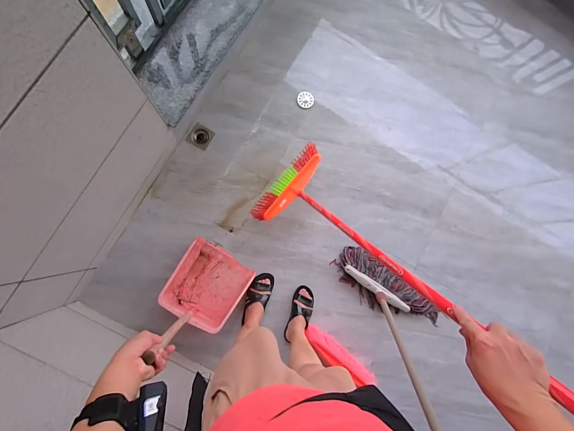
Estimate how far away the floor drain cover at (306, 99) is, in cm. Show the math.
Endpoints: (296, 100), (314, 100)
True size ≈ 8.3 cm
Size in pixels = 314 - 296 = 18 px
Focal length ≈ 270 px
Depth = focal length * true size / size in pixels = 270 * 8.3 / 18 = 124.5 cm
